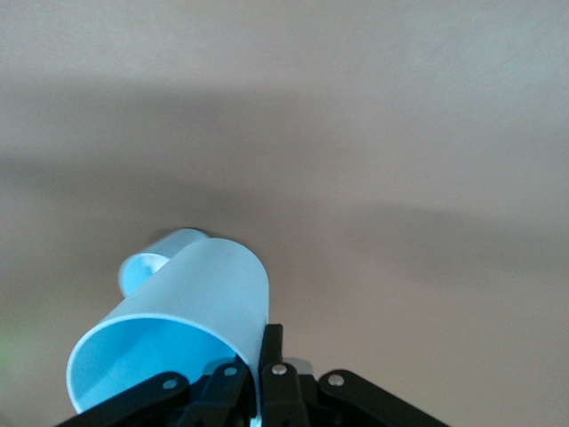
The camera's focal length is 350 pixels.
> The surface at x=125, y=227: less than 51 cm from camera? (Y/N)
Y.
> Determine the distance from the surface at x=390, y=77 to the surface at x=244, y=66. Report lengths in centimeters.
Roughly 13.1 cm.
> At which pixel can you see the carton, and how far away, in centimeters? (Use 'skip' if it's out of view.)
skip
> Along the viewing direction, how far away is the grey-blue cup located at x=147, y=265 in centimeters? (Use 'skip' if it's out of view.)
Roughly 32.2 cm.
